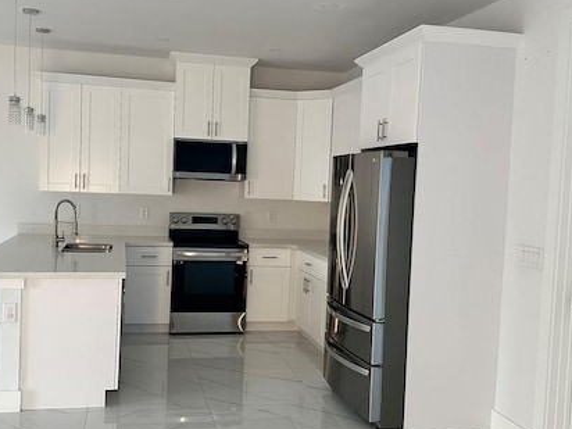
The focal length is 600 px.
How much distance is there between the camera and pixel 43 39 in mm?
5084

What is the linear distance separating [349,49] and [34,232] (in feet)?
10.9

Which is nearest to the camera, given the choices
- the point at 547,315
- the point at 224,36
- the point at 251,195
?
the point at 547,315

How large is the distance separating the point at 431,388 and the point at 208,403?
138cm

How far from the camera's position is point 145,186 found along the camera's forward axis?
541 centimetres

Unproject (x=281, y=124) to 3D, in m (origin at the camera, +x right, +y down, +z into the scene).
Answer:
(-0.05, -0.87, 5.74)

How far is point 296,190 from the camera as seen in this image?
579cm

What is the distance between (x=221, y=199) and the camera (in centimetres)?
594

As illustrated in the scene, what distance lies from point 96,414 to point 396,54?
9.19 feet

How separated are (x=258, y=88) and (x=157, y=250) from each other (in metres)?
1.97

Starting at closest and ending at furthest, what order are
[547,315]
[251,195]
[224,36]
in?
[547,315] → [224,36] → [251,195]

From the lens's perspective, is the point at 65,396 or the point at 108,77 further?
the point at 108,77

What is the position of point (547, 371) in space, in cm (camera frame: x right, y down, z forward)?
(135, 81, 318)

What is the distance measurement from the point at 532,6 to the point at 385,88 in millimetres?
899

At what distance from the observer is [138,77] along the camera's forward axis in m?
5.65

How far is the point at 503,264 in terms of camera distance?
3553mm

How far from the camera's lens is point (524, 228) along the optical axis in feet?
11.1

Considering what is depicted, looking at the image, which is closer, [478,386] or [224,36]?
[478,386]

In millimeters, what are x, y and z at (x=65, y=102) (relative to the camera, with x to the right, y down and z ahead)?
(-1945, -994, 5161)

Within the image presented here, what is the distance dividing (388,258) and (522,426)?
3.81 ft

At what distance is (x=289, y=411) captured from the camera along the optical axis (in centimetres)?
375

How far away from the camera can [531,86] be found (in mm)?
3367

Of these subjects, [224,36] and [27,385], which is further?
[224,36]
